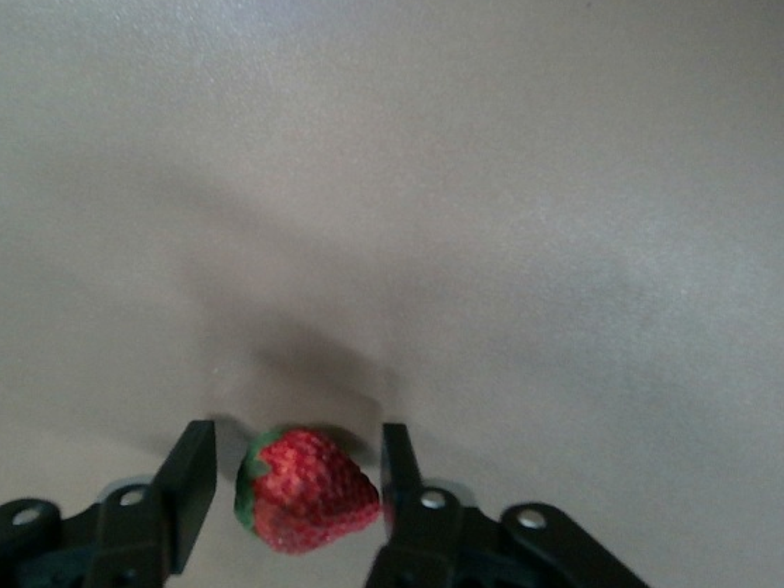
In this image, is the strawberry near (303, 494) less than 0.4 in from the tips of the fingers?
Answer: no
